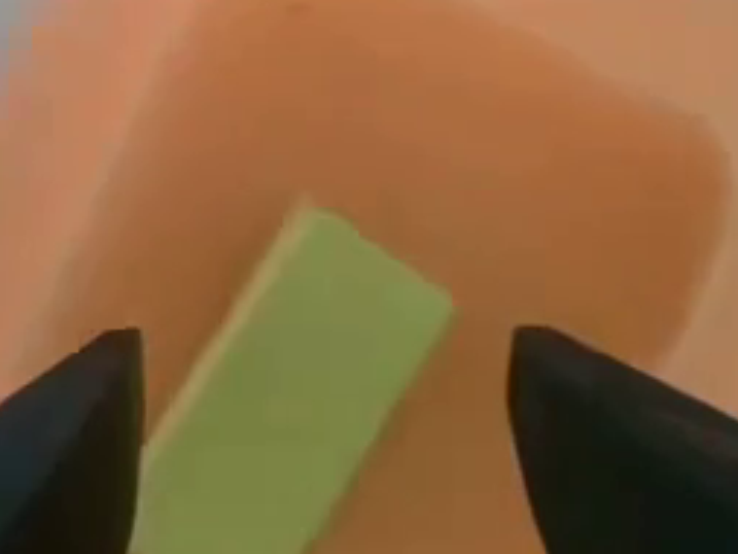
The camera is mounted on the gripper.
How long would a straight line from the light green block at (290,409) to the point at (666,290) be?
A: 15.7 cm B: 58.2 cm C: 8.1 cm D: 30.2 cm
Answer:
C
the camera and the light green block at (290,409) less than 23 cm apart?
A: Yes B: No
Answer:
A
Tell me how far into the scene the point at (77,132) sits, measured from the camera.
A: 23.8 cm B: 7.9 cm C: 16.5 cm D: 11.4 cm
Answer:
C
Estimate the camera's range to the bin at (503,80).
A: 8.8 cm B: 18.1 cm
Answer:
B
Please determine how far apart the point at (552,161) and the point at (83,121) are.
A: 6.2 cm B: 8.7 cm
Answer:
B
Give me the range from the camera to the point at (249,520).
A: 27.9 cm B: 52.4 cm C: 98.4 cm D: 14.8 cm
Answer:
D
what is distance between the bin at (503,80) and the point at (39,328)
A: 9.7 cm B: 6.0 cm
Answer:
A
